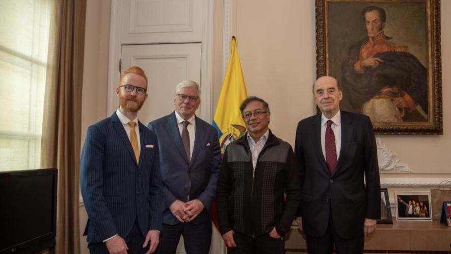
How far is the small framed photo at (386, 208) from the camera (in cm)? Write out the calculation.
Edge pixels: (386, 188), (385, 223)
True span ≈ 30.8 cm
Span in pixels = √((386 − 385)² + (223 − 188)²) = 35 px
Focal length ≈ 350 px
Depth = focal length × true span / span in pixels = 350 × 30.8 / 35 = 308.0 cm
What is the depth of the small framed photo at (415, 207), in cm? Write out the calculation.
Edge pixels: (396, 206), (431, 206)
True span ≈ 31.5 cm
Span in pixels = 431 − 396 = 35 px
Depth = focal length × true span / span in pixels = 350 × 31.5 / 35 = 315.0 cm
